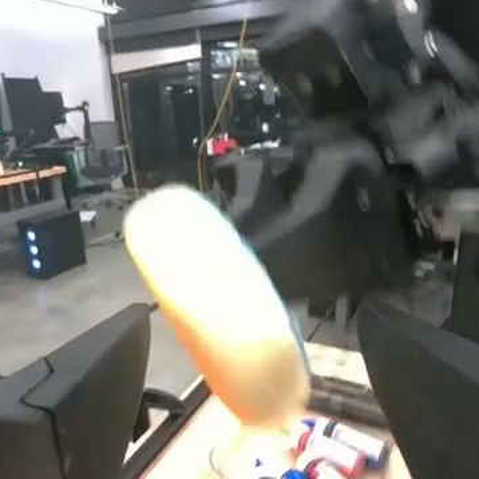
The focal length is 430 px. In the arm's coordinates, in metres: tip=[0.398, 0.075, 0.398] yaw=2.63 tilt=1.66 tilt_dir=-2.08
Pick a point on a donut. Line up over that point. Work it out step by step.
Donut: at (217, 308)
Spot straight below the gripper: (261, 348)
Error right in the image ≈ -0.011 m
Error up in the image ≈ 0.004 m
Image right, in the arm's axes = (cos(yaw), sin(yaw)) = (cos(2.63), sin(2.63)) = (-0.872, 0.490)
Image up, in the arm's axes = (-sin(yaw), cos(yaw)) = (-0.490, -0.872)
Move = error right · image right + error up · image up = -0.011 · (-0.872, 0.490) + 0.004 · (-0.490, -0.872) = (0.008, -0.009) m
Target = tip + move = (0.398, 0.075) + (0.008, -0.009) = (0.406, 0.066) m
Length of the move = √(0.008² + (-0.009)²) = 0.012 m
Already lined up (within 0.02 m)? 0.012 < 0.02, so yes
